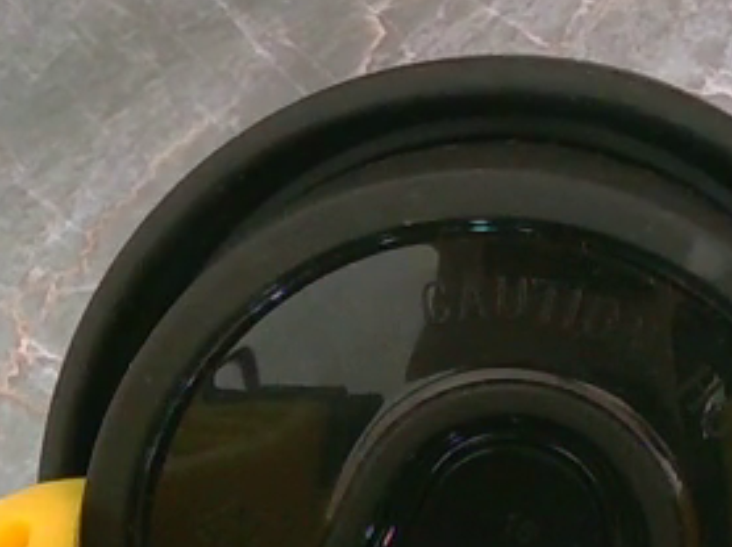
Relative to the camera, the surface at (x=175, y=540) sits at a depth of 8.8 cm.
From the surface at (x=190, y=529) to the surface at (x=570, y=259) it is 3.8 cm.
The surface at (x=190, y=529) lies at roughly 8.8 cm from the camera.
